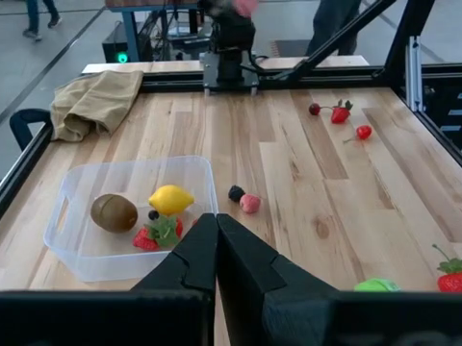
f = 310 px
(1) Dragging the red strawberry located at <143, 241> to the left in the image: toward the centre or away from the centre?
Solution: away from the centre
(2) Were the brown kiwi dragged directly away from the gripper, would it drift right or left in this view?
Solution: left
